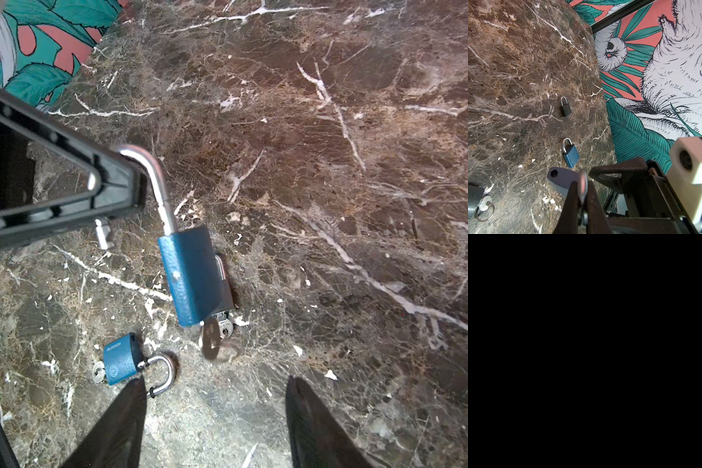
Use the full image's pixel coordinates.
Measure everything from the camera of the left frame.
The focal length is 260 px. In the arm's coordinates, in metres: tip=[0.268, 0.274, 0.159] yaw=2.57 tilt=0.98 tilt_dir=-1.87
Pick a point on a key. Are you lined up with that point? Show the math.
Key: at (212, 337)
Going straight down, the gripper lands at: (275, 385)
Offset right in the picture ≈ -0.054 m
Offset up in the picture ≈ 0.039 m
Picture right, in the arm's axes = (cos(yaw), sin(yaw)) = (cos(2.57), sin(2.57)) = (-0.841, 0.541)
Picture up, in the arm's axes = (-sin(yaw), cos(yaw)) = (-0.541, -0.841)
Move = offset right × picture right + offset up × picture up = -0.054 × (-0.841, 0.541) + 0.039 × (-0.541, -0.841) = (0.024, -0.062) m
New position = tip + move = (0.268, 0.274) + (0.024, -0.062) = (0.292, 0.212) m
Length of the move = √(0.024² + (-0.062)²) = 0.066 m
Lined up (within 0.02 m)? 0.066 ≥ 0.02, so no
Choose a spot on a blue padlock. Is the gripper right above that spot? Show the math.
Blue padlock: at (122, 358)
Going straight down, the gripper lands at: (275, 385)
Offset right in the picture ≈ -0.146 m
Offset up in the picture ≈ 0.023 m
Picture right, in the arm's axes = (cos(yaw), sin(yaw)) = (cos(2.57), sin(2.57)) = (-0.841, 0.541)
Picture up, in the arm's axes = (-sin(yaw), cos(yaw)) = (-0.541, -0.841)
Move = offset right × picture right + offset up × picture up = -0.146 × (-0.841, 0.541) + 0.023 × (-0.541, -0.841) = (0.110, -0.098) m
New position = tip + move = (0.268, 0.274) + (0.110, -0.098) = (0.378, 0.176) m
Length of the move = √(0.110² + (-0.098)²) = 0.147 m
Lined up (within 0.02 m)? 0.147 ≥ 0.02, so no
